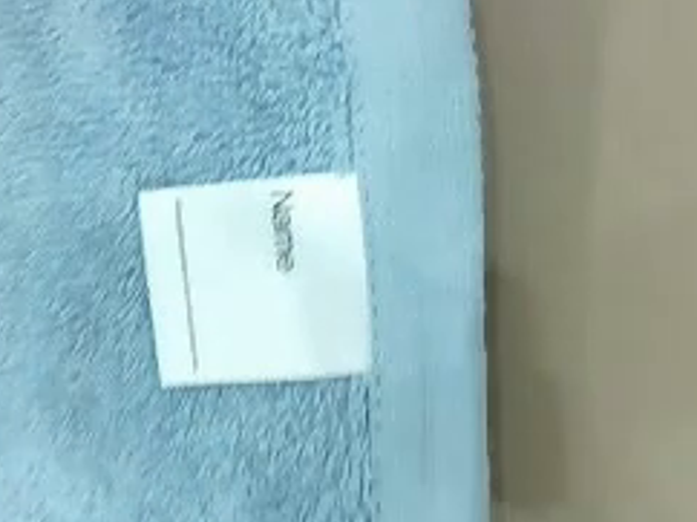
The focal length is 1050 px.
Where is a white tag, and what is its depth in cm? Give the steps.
Pixel: (254, 284)
Opposite edges: (148, 292), (366, 273)
Size in the image = √((366 - 148)² + (292 - 273)²) = 219 px
Real size ≈ 3.5 cm
Distance = focal length × real size / size in the image = 1050 × 3.5 / 219 = 16.8 cm
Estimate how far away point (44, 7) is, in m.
0.16
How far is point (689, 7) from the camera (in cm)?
15.6
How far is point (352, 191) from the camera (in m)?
0.16
